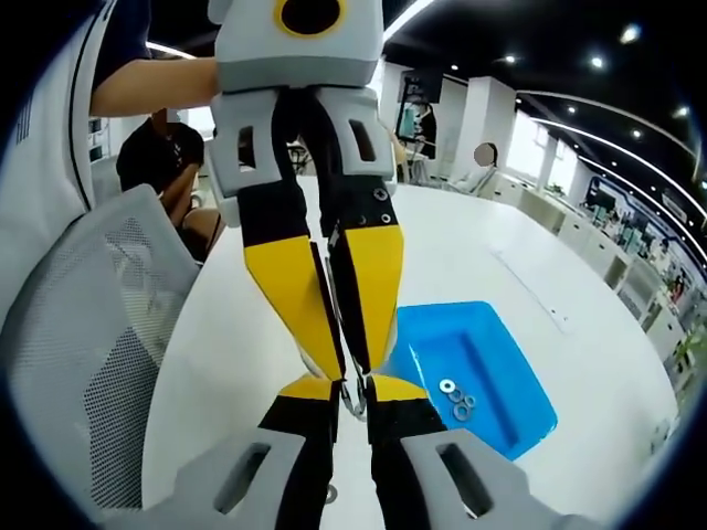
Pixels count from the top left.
distance the spot at pixel (412, 292) to the container at (486, 380): 0.160 m.
camera-to-container at (486, 380) distance: 0.206 m.
point-to-point distance the spot at pixel (421, 136)–the spot at pixel (222, 422): 2.108 m.
